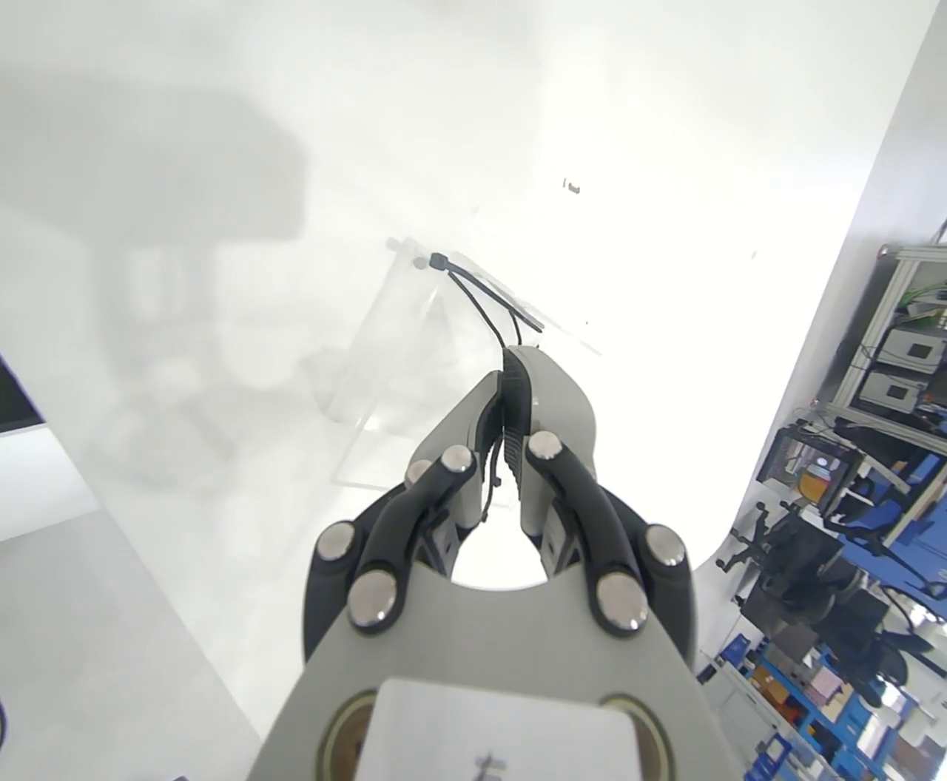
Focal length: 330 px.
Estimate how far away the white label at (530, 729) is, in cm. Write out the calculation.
Actual size ≈ 3.4 cm
Endpoints: (368, 729), (633, 729)
Size in the image = 633 − 368 = 265 px
Depth = focal length × actual size ÷ size in the image = 330 × 3.4 ÷ 265 = 4.2 cm
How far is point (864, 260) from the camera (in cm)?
211.6
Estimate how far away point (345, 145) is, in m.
0.118
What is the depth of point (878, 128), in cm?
30.5
